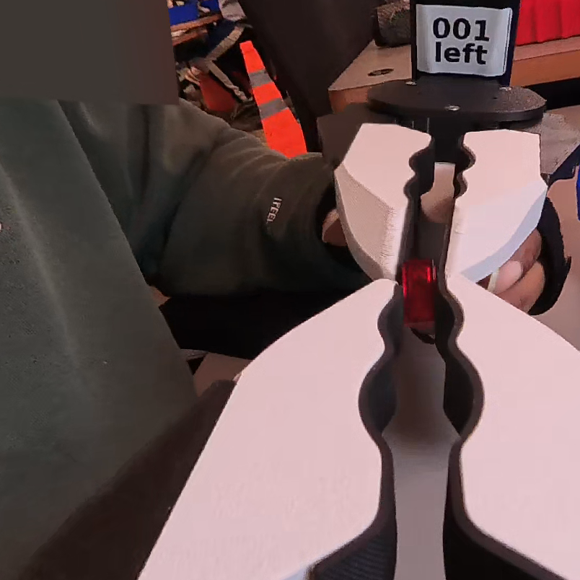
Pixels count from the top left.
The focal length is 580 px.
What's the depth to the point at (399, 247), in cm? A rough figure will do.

15 centimetres

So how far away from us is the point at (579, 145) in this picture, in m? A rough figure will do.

0.19 metres

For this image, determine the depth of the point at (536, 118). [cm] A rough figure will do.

21 centimetres

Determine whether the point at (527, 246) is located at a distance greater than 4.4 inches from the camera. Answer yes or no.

yes

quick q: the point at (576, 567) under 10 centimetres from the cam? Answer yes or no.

yes

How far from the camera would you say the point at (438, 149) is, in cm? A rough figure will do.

22 centimetres

